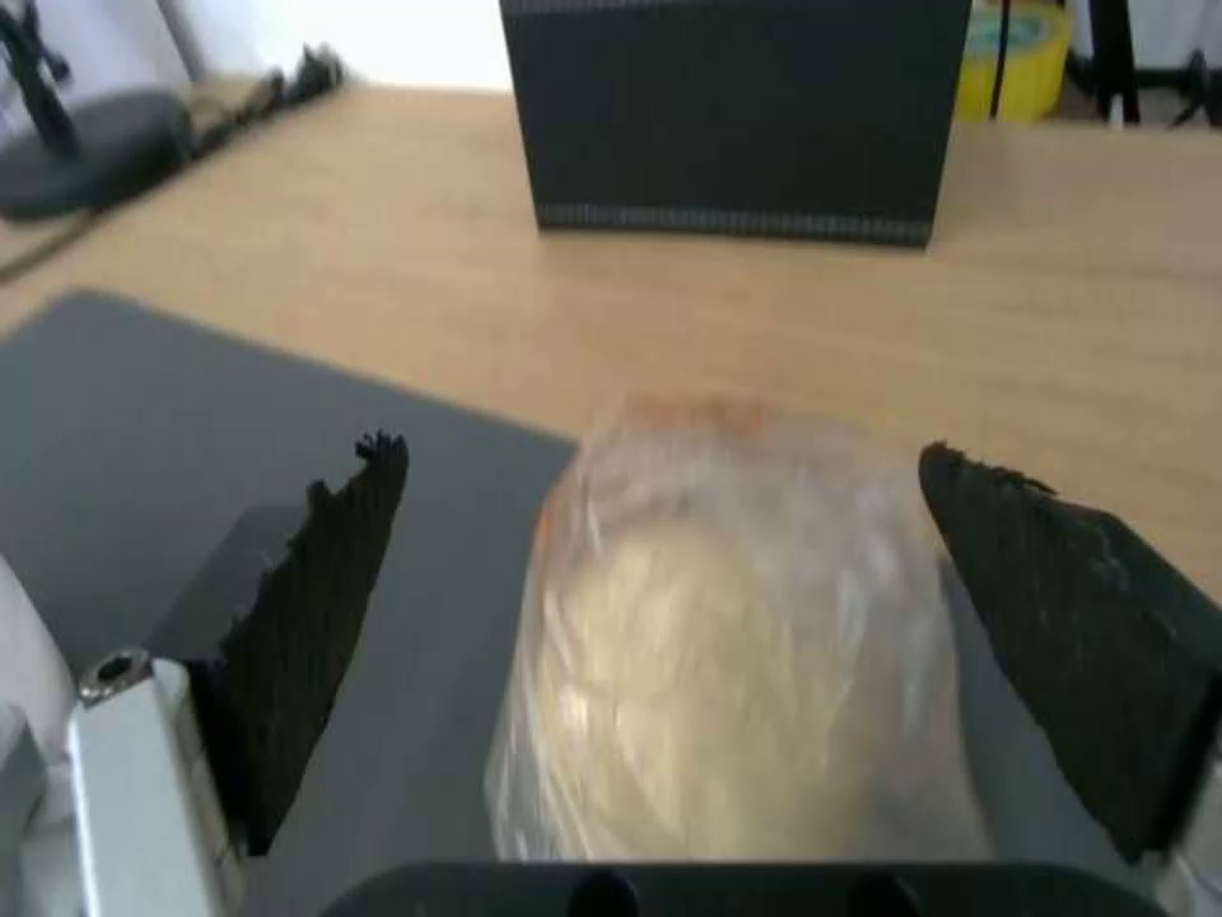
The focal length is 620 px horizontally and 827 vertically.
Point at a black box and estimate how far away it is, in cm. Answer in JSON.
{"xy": [710, 116], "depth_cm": 28.4}
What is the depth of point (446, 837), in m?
0.161
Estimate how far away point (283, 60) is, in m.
0.596
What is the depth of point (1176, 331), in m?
0.233
